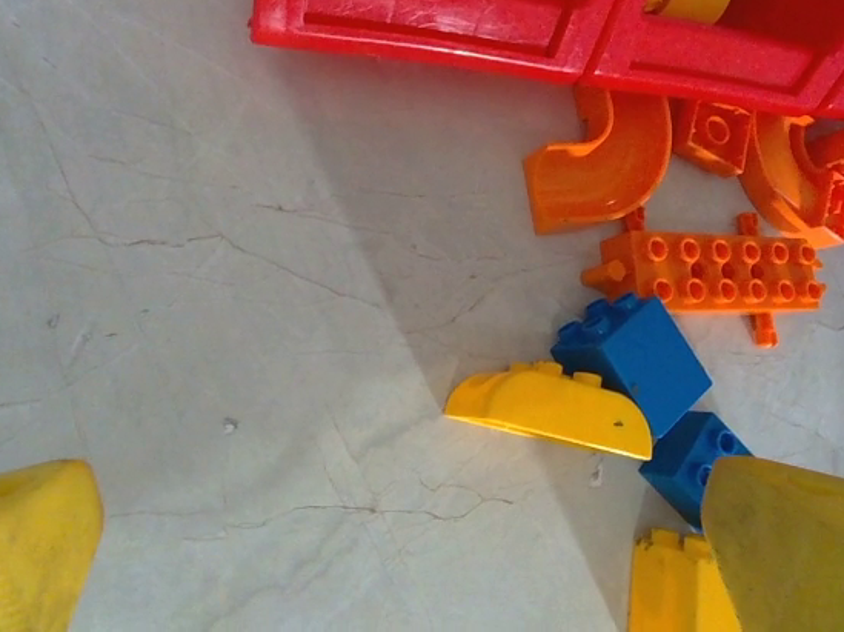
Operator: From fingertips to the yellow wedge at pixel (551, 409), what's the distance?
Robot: Roughly 109 millimeters.
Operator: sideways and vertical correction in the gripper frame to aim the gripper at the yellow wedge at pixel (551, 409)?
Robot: 49 millimeters to the right, 52 millimeters down.
